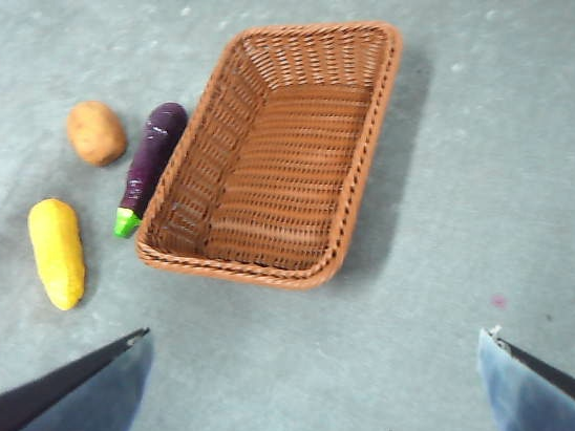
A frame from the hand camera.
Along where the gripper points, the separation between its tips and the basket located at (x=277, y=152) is 39.1 cm.
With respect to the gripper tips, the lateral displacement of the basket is 5.2 cm left.
